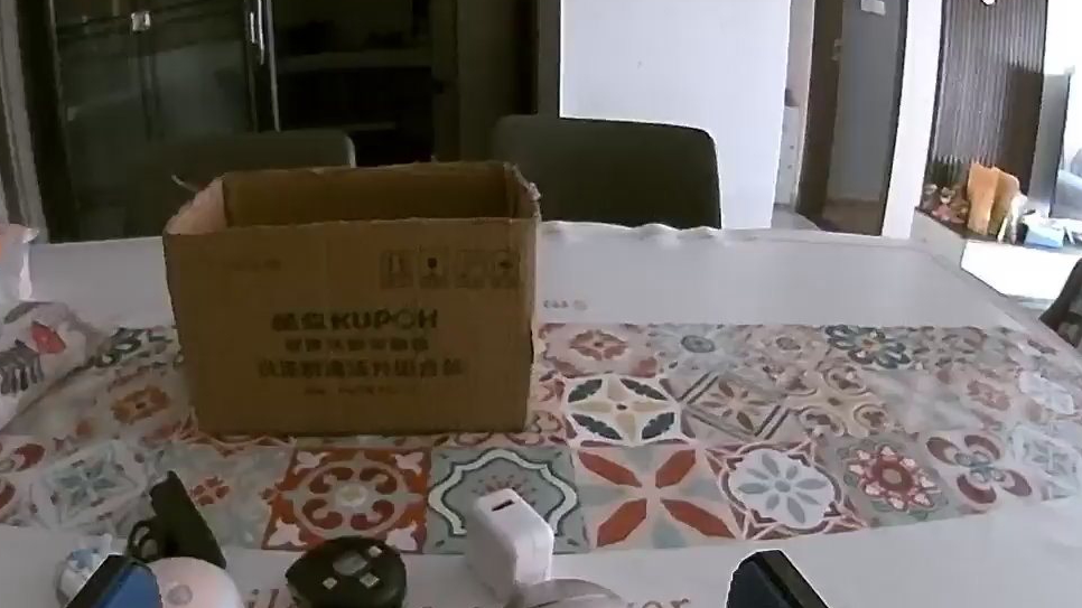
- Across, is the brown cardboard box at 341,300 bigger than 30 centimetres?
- No.
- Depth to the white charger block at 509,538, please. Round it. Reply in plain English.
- 32 centimetres.
